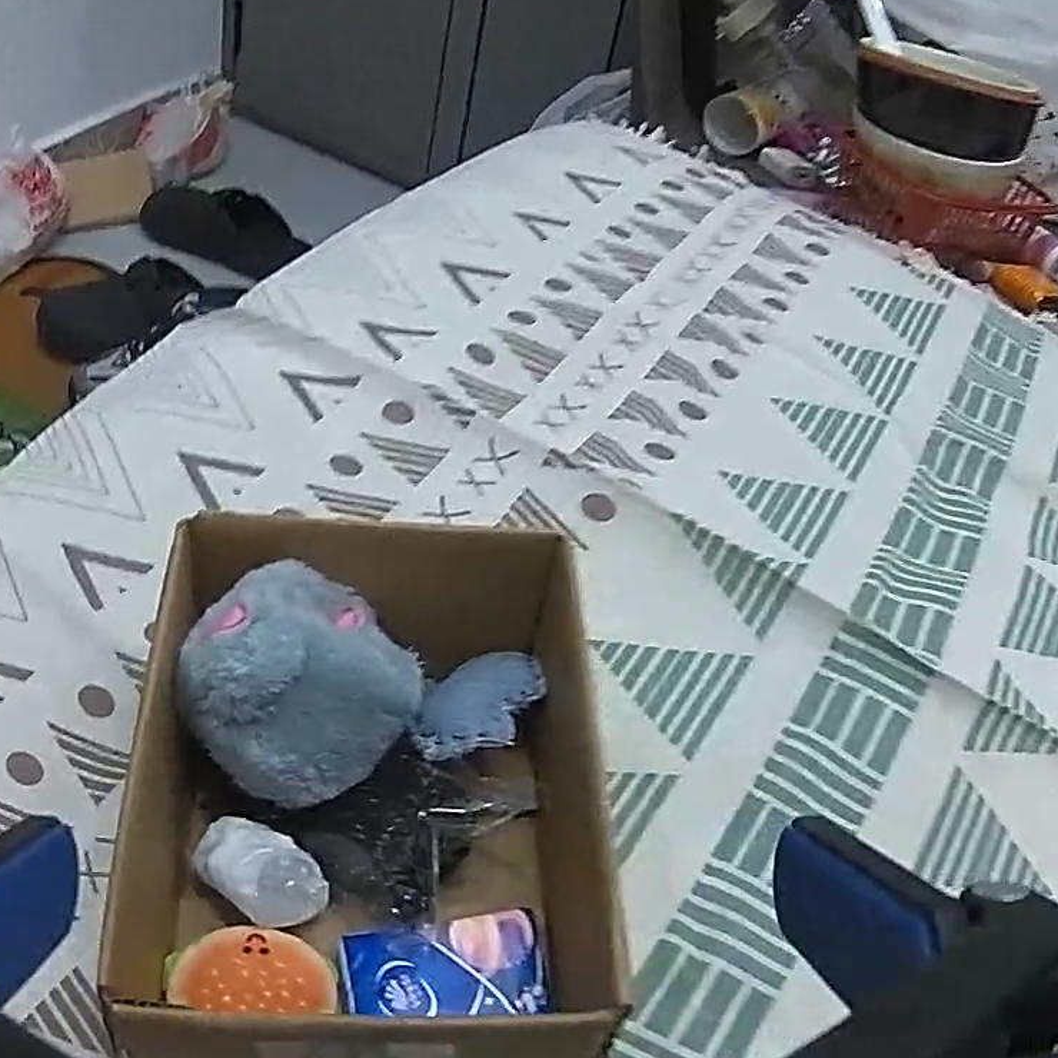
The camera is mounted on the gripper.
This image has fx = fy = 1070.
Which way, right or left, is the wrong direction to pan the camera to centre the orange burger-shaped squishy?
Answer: right
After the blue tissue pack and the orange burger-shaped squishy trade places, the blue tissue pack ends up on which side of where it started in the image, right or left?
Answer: left
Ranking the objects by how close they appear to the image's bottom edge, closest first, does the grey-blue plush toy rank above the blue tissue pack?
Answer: no
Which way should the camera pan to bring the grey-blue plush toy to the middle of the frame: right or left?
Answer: left
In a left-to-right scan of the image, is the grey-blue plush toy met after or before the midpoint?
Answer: before
